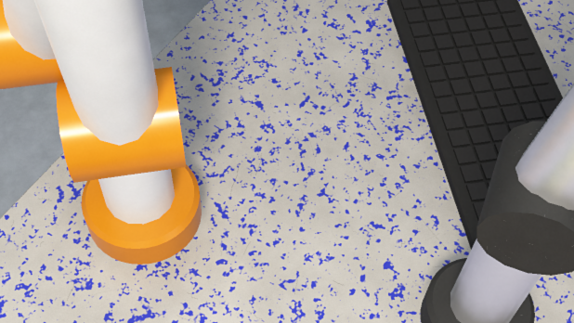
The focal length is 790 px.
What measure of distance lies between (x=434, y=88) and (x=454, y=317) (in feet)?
0.78

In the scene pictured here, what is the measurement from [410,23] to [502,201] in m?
0.38

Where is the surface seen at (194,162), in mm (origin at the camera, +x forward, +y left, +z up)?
(707, 82, -1)

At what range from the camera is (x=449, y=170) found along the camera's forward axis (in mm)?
695

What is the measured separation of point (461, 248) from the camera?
666 millimetres

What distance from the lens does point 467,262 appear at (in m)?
0.55

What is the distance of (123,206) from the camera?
60.8 centimetres

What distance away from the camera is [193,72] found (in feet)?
2.51

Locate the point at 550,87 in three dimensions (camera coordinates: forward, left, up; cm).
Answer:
(74.6, -24.7, 6.9)

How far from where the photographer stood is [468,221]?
0.67 m

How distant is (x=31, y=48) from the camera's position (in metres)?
0.52

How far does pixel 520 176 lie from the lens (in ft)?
1.47

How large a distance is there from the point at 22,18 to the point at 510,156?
298mm

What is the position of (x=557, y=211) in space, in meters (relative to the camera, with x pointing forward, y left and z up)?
(0.433, -0.148, -0.027)

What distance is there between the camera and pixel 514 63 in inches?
30.00

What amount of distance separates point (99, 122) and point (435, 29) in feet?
1.30
